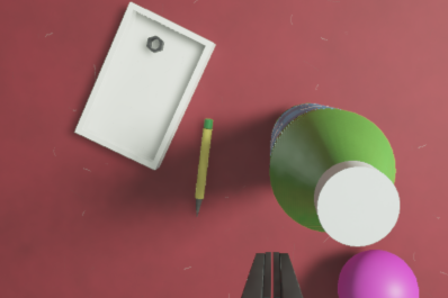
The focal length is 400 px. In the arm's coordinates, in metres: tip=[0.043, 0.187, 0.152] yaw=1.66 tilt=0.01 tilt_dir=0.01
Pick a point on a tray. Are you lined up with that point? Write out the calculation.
Tray: at (144, 87)
Going straight down, the gripper lands at: (272, 160)
Error right in the picture ≈ -0.113 m
Error up in the picture ≈ 0.066 m
Picture right, in the arm's axes = (cos(yaw), sin(yaw)) = (cos(1.66), sin(1.66)) = (-0.089, 0.996)
Picture up, in the arm's axes = (-sin(yaw), cos(yaw)) = (-0.996, -0.089)
Move = error right × picture right + error up × picture up = -0.113 × (-0.089, 0.996) + 0.066 × (-0.996, -0.089) = (-0.056, -0.118) m
New position = tip + move = (0.043, 0.187) + (-0.056, -0.118) = (-0.013, 0.069) m
Length of the move = √((-0.056)² + (-0.118)²) = 0.131 m
Lined up (within 0.02 m)? 0.131 ≥ 0.02, so no
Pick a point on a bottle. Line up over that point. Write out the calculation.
Bottle: at (345, 188)
Going straight down, the gripper lands at: (272, 160)
Error right in the picture ≈ 0.026 m
Error up in the picture ≈ 0.026 m, after correcting for the viewing angle (in raw pixels, the point is below the landing spot)
Picture right, in the arm's axes = (cos(yaw), sin(yaw)) = (cos(1.66), sin(1.66)) = (-0.089, 0.996)
Picture up, in the arm's axes = (-sin(yaw), cos(yaw)) = (-0.996, -0.089)
Move = error right × picture right + error up × picture up = 0.026 × (-0.089, 0.996) + 0.026 × (-0.996, -0.089) = (-0.028, 0.024) m
New position = tip + move = (0.043, 0.187) + (-0.028, 0.024) = (0.015, 0.211) m
Length of the move = √((-0.028)² + 0.024²) = 0.037 m
Lined up already (within 0.02 m)? 0.037 ≥ 0.02, so no
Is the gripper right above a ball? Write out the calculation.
Ball: at (378, 291)
Going straight down, the gripper lands at: (272, 160)
Error right in the picture ≈ 0.083 m
Error up in the picture ≈ -0.093 m
Picture right, in the arm's axes = (cos(yaw), sin(yaw)) = (cos(1.66), sin(1.66)) = (-0.089, 0.996)
Picture up, in the arm's axes = (-sin(yaw), cos(yaw)) = (-0.996, -0.089)
Move = error right × picture right + error up × picture up = 0.083 × (-0.089, 0.996) + (-0.093) × (-0.996, -0.089) = (0.085, 0.091) m
New position = tip + move = (0.043, 0.187) + (0.085, 0.091) = (0.128, 0.278) m
Length of the move = √(0.085² + 0.091²) = 0.125 m
Lined up (within 0.02 m)? 0.125 ≥ 0.02, so no
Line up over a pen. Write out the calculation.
Pen: at (203, 163)
Going straight down, the gripper lands at: (272, 160)
Error right in the picture ≈ -0.061 m
Error up in the picture ≈ -0.002 m
Picture right, in the arm's axes = (cos(yaw), sin(yaw)) = (cos(1.66), sin(1.66)) = (-0.089, 0.996)
Picture up, in the arm's axes = (-sin(yaw), cos(yaw)) = (-0.996, -0.089)
Move = error right × picture right + error up × picture up = -0.061 × (-0.089, 0.996) + (-0.002) × (-0.996, -0.089) = (0.007, -0.061) m
New position = tip + move = (0.043, 0.187) + (0.007, -0.061) = (0.050, 0.126) m
Length of the move = √(0.007² + (-0.061)²) = 0.061 m
Lined up already (within 0.02 m)? 0.061 ≥ 0.02, so no
